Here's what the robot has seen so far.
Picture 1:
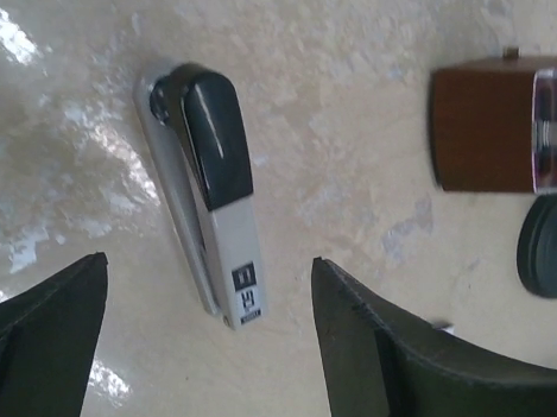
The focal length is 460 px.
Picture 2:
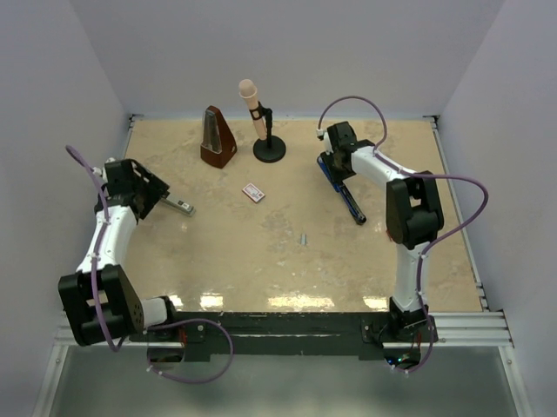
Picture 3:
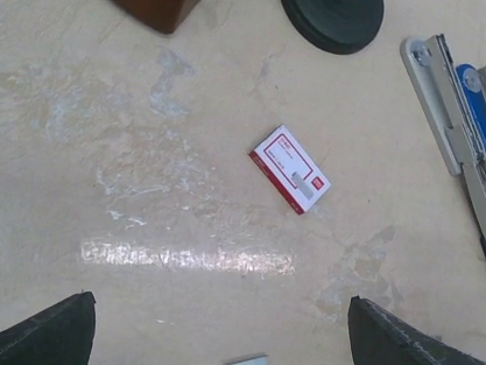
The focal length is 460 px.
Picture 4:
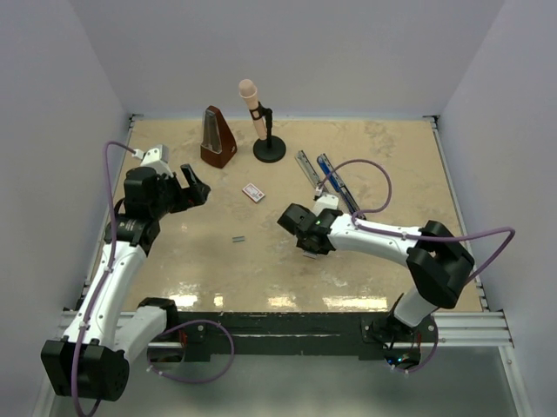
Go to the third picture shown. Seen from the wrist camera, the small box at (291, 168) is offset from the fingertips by 0.048 m to the right.
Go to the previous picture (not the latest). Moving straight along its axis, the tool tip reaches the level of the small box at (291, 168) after 0.214 m.
